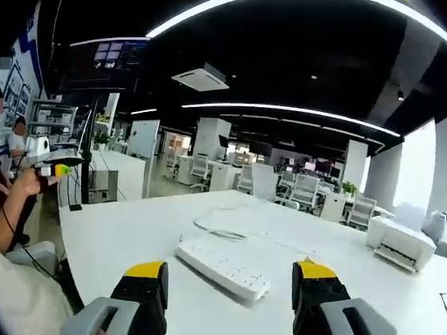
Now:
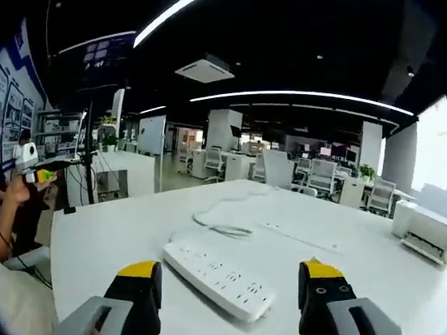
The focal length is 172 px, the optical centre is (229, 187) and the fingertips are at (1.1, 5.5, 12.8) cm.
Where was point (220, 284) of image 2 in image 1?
[229, 273]
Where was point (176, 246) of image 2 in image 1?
[188, 245]
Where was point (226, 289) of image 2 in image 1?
[235, 277]
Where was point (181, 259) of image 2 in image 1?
[195, 254]
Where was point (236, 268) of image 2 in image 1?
[240, 262]
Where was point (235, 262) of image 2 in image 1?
[238, 258]
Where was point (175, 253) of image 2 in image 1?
[189, 250]
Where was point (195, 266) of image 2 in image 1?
[207, 260]
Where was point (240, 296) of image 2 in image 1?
[246, 281]
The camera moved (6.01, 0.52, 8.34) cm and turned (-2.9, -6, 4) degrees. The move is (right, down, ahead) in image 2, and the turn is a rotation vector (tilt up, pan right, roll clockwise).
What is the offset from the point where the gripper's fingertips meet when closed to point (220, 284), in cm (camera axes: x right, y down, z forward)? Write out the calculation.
Match in image 1: (229, 273)
Lens distortion: too large to triangulate
Depth ~ 22.9 cm
Right of the camera ~ -1.5 cm
Down from the camera ~ 14.7 cm
Offset = (right, down, depth) - fingertips = (-1.5, 14.7, 22.9) - (1.1, 5.5, 12.8) = (-2.6, 9.2, 10.1) cm
If I closed now, would that point be between the fingertips? no
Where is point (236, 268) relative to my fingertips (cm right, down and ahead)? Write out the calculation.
Match in image 1: (240, 262)
Lens distortion: small
With the camera's turn undone = (240, 262) rotated by (2.9, 6, -4) degrees = (263, 251)
Shift in x = 263 - 236 = 27 px
Pixels from centre = 263 - 229 = 34 px
Depth = (focal length * move right - pixels from centre * move ahead) / shift = (172 * 6.01 - 34 * 8.34) / 27 = (1033.72 - 283.56) / 27 = 750.16 / 27 = 27.8 cm
Right of the camera ~ 1.1 cm
Down from the camera ~ 14.3 cm
Offset = (right, down, depth) - fingertips = (1.1, 14.3, 27.8) - (1.1, 5.5, 12.8) = (0.0, 8.8, 15.0) cm
If I closed now, would that point be between the fingertips? no
